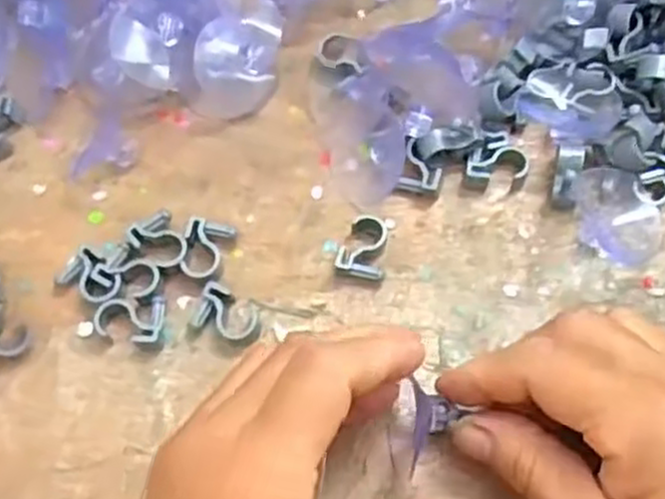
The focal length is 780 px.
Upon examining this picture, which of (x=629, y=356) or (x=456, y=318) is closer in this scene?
(x=629, y=356)

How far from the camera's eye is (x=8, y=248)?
319mm

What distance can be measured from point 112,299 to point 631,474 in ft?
0.622

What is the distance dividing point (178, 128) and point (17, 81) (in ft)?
0.243

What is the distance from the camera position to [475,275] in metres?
0.305

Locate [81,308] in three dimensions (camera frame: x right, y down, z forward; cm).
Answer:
(-9.6, 2.3, 30.5)

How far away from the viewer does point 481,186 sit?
0.318m

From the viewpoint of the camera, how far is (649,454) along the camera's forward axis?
0.685 ft

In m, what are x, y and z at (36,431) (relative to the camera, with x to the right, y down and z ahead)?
(-0.107, 0.066, 0.289)

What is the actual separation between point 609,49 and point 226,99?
0.533 feet

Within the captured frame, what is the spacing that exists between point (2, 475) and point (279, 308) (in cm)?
11.4

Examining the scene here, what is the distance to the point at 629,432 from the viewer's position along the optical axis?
21.3 cm

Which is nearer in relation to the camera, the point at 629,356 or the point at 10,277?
the point at 629,356

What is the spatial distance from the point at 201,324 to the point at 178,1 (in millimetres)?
136

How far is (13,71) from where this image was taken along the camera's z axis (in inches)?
13.50

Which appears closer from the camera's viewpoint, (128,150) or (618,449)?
(618,449)

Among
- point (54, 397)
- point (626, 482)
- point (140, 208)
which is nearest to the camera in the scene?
point (626, 482)

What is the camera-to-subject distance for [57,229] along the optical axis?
324 millimetres

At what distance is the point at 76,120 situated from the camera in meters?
0.339

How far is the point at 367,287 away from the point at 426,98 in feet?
0.290

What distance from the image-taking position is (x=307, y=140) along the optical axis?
33.1 centimetres

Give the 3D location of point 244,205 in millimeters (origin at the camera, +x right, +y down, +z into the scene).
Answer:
(-36, -18, 321)

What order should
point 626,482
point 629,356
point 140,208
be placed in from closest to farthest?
point 626,482 → point 629,356 → point 140,208
